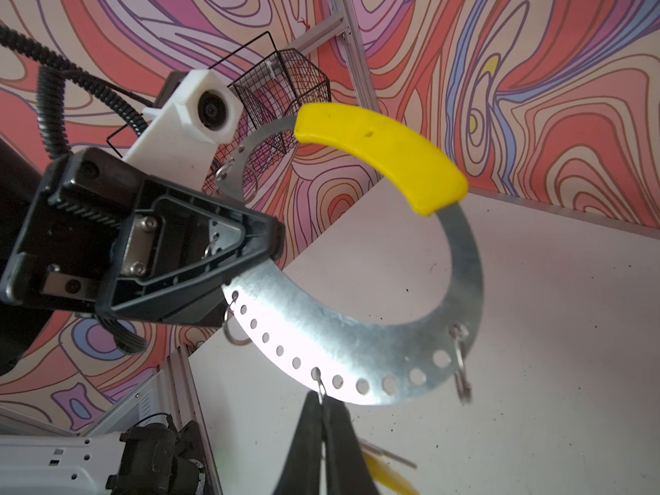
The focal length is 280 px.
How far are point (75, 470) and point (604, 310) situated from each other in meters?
0.690

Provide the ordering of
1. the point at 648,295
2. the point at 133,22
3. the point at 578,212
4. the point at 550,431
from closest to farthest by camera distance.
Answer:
the point at 550,431
the point at 648,295
the point at 133,22
the point at 578,212

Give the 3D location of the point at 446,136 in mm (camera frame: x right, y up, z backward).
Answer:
(268, 241, -650)

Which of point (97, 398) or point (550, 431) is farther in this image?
point (97, 398)

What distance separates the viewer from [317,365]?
90 mm

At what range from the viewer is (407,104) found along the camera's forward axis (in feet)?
2.225

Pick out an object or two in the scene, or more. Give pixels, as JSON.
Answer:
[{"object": "keyring", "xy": [367, 338]}]

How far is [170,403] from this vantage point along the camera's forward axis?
0.565 metres

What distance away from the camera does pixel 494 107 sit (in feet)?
1.748

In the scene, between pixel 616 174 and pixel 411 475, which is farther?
pixel 616 174

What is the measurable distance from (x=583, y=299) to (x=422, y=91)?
18.86 inches

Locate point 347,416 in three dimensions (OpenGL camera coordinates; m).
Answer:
(0.005, -0.045, -0.079)

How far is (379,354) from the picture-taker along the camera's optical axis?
82mm

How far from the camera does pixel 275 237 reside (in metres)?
0.113

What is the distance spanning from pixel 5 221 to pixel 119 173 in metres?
0.082

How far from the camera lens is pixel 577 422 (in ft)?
1.077

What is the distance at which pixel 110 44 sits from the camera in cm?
43.4

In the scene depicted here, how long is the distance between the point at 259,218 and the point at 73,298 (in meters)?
0.093
